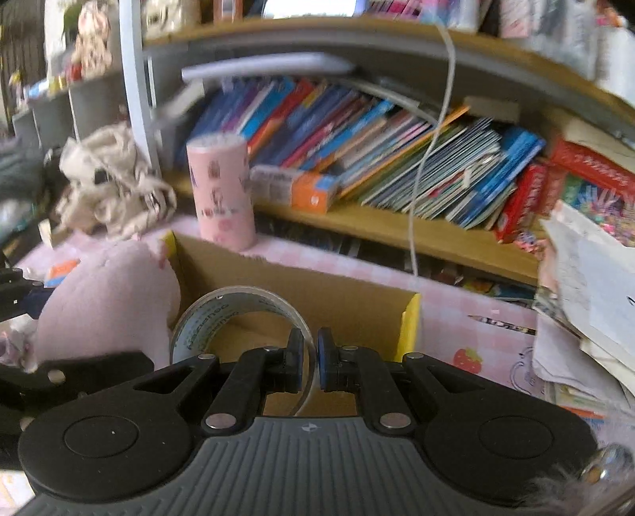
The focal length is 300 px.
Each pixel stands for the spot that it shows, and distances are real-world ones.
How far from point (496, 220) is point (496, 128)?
154mm

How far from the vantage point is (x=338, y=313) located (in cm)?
25.8

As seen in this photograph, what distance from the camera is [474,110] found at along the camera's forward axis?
0.351 meters

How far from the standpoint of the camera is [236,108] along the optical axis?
46.0 centimetres

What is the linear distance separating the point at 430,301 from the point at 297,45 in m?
0.460

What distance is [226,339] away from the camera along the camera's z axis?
32.4cm

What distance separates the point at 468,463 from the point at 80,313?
150mm

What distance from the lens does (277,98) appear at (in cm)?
42.4

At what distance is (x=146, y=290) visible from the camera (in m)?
0.139

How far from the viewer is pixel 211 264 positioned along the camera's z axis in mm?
281

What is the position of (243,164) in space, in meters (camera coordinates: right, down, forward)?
(-0.085, -0.134, 0.375)

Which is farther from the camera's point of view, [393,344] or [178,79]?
[178,79]

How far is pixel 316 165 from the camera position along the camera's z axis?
473 millimetres

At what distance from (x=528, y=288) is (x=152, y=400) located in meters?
0.593

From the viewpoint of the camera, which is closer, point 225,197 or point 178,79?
point 225,197

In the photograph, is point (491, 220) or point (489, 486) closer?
point (489, 486)

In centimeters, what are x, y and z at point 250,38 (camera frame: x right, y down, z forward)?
(-9.7, -38.6, 39.0)

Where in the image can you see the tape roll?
[237,310]
